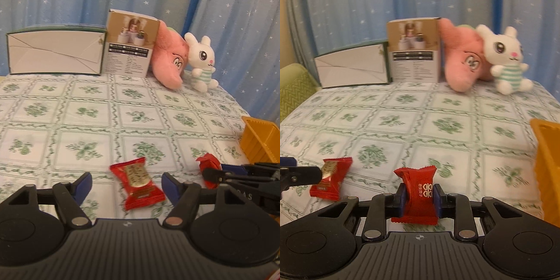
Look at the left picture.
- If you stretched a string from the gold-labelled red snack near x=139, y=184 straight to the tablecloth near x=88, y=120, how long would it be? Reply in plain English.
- About 15.0 cm apart.
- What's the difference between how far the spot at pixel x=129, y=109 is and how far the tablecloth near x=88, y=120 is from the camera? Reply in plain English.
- Close to 5.0 cm.
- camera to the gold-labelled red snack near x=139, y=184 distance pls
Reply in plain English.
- Approximately 17.7 cm.
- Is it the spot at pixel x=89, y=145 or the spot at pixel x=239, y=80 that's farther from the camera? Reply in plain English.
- The spot at pixel x=239, y=80, by depth.
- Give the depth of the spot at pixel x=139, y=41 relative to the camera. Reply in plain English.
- 37.0 cm from the camera.
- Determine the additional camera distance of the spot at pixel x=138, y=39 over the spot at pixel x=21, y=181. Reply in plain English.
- Looks like 20.5 cm.
